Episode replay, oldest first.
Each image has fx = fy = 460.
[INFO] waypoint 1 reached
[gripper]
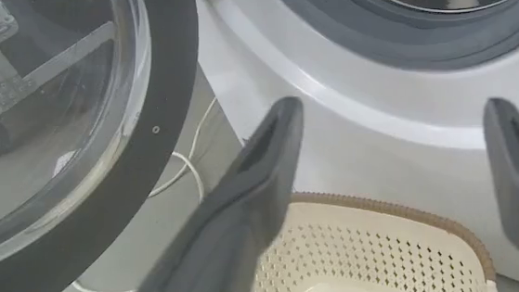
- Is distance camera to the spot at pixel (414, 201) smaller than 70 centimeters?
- yes
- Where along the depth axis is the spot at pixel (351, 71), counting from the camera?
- Its depth is about 46.6 centimeters.
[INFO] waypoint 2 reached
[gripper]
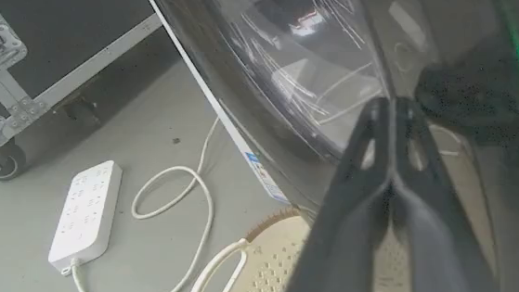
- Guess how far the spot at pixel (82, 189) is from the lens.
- 105.8 centimeters.
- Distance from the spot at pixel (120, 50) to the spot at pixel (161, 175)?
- approx 38.5 centimeters
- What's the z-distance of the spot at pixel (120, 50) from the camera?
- Somewhere near 122.2 centimeters.
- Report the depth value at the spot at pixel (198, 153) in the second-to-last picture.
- Its depth is about 96.7 centimeters.
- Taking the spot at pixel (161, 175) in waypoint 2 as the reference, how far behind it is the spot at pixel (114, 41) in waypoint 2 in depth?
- The gap is 18.4 centimeters.
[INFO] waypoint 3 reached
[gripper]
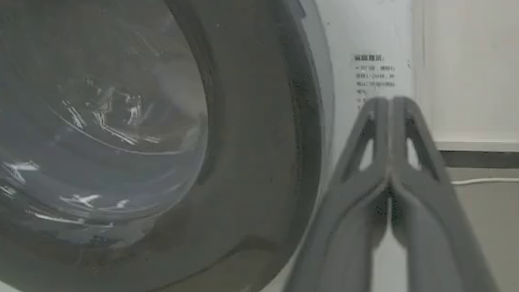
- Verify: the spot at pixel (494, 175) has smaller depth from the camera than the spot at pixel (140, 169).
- no
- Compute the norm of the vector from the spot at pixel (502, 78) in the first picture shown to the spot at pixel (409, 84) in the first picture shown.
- Around 9.7 centimeters, point to point.
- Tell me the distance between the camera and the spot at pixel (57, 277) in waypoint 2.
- Looks like 92.7 centimeters.
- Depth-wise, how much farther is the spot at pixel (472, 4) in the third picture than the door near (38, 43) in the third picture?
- 28.6 centimeters, approximately.
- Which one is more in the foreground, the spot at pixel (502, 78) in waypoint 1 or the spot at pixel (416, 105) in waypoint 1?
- The closer one is the spot at pixel (502, 78) in waypoint 1.
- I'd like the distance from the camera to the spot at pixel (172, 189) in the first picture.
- About 91.4 centimeters from the camera.
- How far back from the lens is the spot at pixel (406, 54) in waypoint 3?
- About 29.8 centimeters from the camera.
